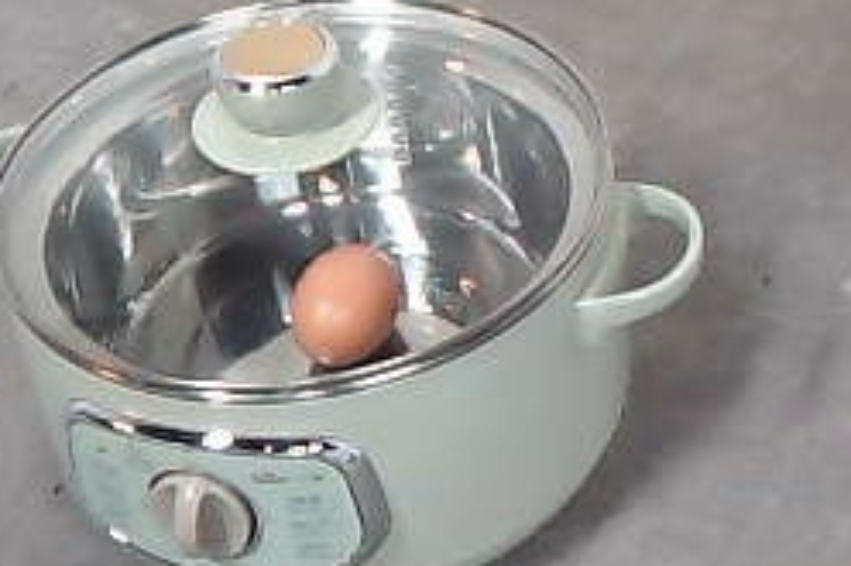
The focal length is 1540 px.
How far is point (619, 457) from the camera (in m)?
0.66
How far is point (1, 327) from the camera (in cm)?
74.9
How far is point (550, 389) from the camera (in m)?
0.56
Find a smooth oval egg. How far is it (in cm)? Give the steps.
Location: (348, 300)
Opposite edges: (289, 307), (399, 307)
Size in the image = 399 - 289 = 110 px
True size ~ 4.5 cm
Depth = focal length * true size / size in the image = 1540 * 4.5 / 110 = 63.0 cm
